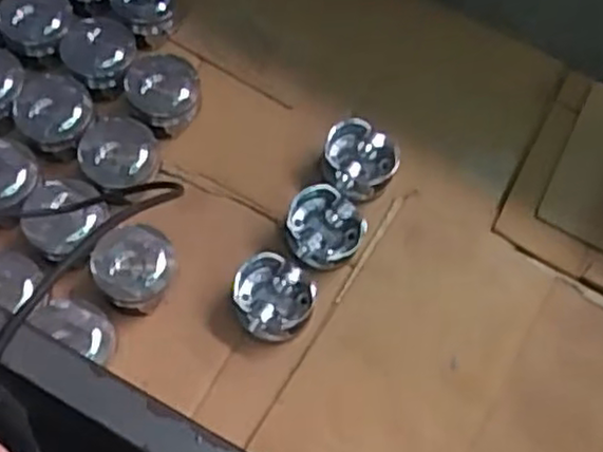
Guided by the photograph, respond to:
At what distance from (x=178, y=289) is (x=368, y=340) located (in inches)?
8.28

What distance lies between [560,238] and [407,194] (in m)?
0.19

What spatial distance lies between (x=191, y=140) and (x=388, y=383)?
0.36m

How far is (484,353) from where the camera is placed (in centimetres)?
79.0

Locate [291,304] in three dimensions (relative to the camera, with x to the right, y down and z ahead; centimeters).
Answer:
(-1.0, 8.4, 79.0)

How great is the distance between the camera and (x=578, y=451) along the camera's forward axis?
76.1cm

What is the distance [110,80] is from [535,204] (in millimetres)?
514

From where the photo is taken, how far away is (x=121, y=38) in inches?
34.51

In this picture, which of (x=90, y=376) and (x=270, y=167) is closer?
(x=90, y=376)

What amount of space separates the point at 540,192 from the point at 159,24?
496 mm

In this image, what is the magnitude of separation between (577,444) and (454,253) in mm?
235

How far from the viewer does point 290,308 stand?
0.79m

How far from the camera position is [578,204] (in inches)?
34.07

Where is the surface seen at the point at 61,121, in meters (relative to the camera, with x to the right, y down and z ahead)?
(-0.264, -0.115, 0.828)

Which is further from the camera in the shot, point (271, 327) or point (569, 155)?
point (569, 155)

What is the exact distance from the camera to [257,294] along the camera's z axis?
79.3 centimetres

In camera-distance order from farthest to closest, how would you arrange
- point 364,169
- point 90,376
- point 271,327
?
point 364,169, point 271,327, point 90,376

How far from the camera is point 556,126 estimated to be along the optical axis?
2.956 ft

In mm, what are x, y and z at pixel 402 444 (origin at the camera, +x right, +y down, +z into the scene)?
(107, 230, 779)

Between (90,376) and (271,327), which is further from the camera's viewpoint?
(271,327)

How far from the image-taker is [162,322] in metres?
0.79

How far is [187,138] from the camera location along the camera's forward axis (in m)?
0.88

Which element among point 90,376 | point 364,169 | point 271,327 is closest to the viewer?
point 90,376
